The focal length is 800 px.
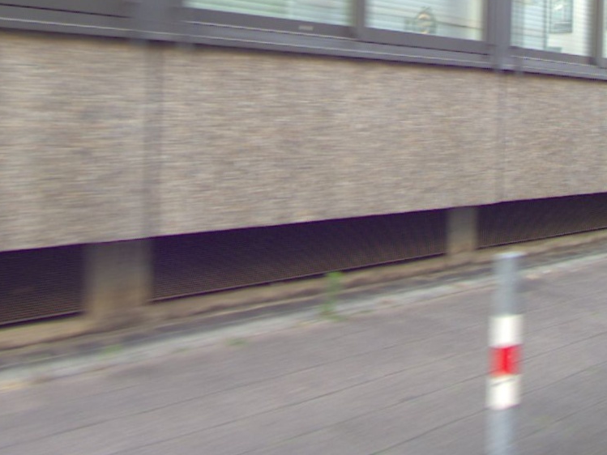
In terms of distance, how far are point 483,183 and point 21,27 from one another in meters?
4.06

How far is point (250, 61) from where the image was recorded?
491 centimetres

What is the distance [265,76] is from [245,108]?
0.25 m

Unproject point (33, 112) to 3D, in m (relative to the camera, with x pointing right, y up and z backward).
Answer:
(-1.38, 0.56, -4.02)

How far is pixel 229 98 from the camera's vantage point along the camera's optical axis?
4.84 metres

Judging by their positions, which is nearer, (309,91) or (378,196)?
(309,91)

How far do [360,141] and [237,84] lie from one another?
114 cm

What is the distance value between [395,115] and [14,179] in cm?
290

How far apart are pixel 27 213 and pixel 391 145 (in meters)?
2.76

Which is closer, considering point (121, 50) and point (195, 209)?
point (121, 50)

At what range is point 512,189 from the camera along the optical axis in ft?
22.9

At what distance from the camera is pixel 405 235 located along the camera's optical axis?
21.9 ft

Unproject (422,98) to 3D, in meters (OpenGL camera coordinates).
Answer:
(0.91, 0.95, -6.10)

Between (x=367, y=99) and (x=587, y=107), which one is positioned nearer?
(x=367, y=99)

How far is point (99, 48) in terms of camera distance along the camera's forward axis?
13.8ft

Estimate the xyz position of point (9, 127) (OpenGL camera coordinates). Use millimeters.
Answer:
(-1471, 481, -3954)

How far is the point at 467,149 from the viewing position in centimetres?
651

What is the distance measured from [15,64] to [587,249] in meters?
6.26

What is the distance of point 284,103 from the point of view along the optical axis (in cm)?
516

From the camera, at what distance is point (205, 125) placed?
473cm

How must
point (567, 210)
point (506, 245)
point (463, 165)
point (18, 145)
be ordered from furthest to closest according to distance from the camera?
point (567, 210)
point (506, 245)
point (463, 165)
point (18, 145)

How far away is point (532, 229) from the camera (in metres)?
7.93

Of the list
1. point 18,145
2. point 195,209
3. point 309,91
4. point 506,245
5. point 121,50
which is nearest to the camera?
point 18,145
